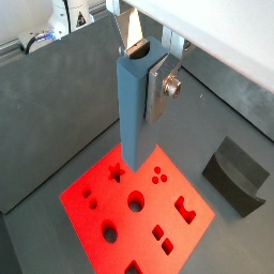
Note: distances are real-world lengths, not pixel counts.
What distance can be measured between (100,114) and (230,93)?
16.88 inches

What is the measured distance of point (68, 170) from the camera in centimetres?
42.3

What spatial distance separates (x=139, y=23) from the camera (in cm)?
13.3

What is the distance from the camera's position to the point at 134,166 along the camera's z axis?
0.628ft

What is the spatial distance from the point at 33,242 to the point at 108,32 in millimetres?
378

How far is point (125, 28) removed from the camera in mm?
125

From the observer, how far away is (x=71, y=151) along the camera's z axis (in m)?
0.427

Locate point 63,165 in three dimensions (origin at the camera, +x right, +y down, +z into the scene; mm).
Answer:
(-180, 52, 429)

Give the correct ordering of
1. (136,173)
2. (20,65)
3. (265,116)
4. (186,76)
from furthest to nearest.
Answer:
(186,76) > (265,116) > (136,173) > (20,65)

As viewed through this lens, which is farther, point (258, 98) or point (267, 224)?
point (258, 98)

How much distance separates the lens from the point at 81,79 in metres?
0.377

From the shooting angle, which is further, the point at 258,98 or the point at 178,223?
the point at 258,98

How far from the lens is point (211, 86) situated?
58.6 centimetres

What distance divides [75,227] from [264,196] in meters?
0.455

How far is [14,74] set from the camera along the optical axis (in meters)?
0.269

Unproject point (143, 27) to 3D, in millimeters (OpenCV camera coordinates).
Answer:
(33, -271, 542)

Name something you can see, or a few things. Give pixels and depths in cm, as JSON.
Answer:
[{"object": "star cutout", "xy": [114, 170], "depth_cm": 38.6}]

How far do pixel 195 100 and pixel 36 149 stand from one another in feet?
1.566
